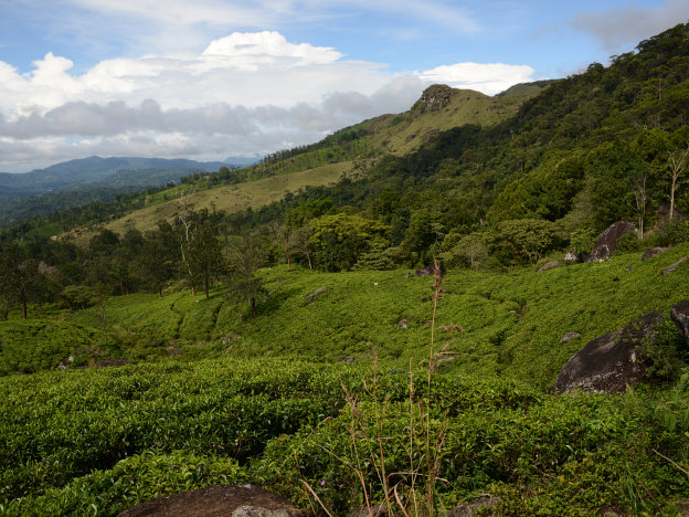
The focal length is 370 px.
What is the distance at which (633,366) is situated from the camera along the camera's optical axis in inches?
458

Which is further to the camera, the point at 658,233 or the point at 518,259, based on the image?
the point at 518,259

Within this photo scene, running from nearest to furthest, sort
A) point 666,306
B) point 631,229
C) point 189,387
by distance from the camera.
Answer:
point 189,387, point 666,306, point 631,229

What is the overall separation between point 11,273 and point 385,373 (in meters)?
68.5

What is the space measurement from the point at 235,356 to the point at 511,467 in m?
29.2

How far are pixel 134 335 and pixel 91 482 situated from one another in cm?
4044

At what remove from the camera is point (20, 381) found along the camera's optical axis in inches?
602

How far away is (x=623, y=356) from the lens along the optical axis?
12055 millimetres

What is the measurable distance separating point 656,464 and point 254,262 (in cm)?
3885

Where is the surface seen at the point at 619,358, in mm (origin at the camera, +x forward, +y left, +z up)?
(12092, -8848, -3224)

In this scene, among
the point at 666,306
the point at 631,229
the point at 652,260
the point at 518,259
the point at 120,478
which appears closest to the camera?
the point at 120,478

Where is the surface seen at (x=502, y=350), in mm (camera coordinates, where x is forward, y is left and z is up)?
(19902, -8445, -4946)

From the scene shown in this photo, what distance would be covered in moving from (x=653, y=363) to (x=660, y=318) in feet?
7.77

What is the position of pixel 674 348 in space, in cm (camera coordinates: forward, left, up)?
(1134, -988, -271)

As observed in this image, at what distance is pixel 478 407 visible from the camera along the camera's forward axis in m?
9.02

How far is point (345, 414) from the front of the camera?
846cm

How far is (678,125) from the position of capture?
261 feet

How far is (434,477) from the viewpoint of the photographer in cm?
250

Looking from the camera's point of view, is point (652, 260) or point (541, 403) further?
point (652, 260)

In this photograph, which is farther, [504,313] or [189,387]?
[504,313]

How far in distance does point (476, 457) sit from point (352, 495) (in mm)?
2566

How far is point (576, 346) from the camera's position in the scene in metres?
16.7

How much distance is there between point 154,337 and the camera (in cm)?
4113
